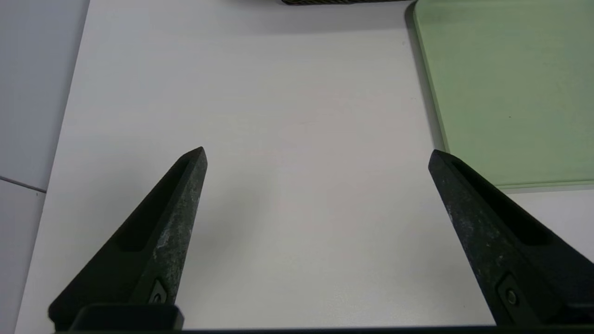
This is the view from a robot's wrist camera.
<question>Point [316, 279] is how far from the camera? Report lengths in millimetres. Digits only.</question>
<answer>280</answer>
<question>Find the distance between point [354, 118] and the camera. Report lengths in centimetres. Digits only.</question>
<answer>34.0</answer>
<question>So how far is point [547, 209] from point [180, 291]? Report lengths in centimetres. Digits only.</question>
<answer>37.3</answer>
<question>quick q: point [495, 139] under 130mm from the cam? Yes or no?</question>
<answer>No</answer>
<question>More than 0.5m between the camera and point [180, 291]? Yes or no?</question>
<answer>No</answer>
